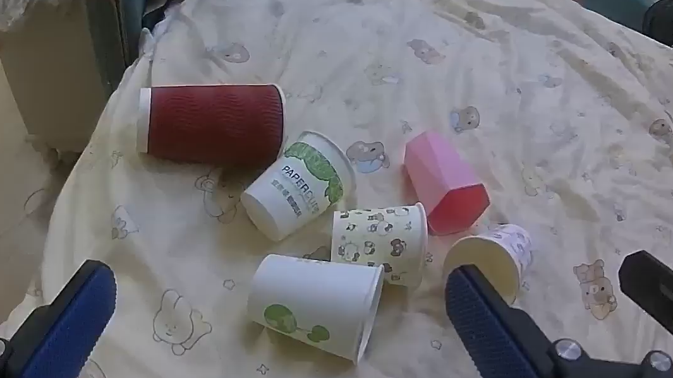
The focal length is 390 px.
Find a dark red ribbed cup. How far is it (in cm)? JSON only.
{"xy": [187, 124], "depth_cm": 32.3}
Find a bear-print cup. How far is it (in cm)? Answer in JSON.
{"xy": [376, 238], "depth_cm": 27.2}
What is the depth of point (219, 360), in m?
0.229
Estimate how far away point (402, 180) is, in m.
0.391
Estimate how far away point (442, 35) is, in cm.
65.8
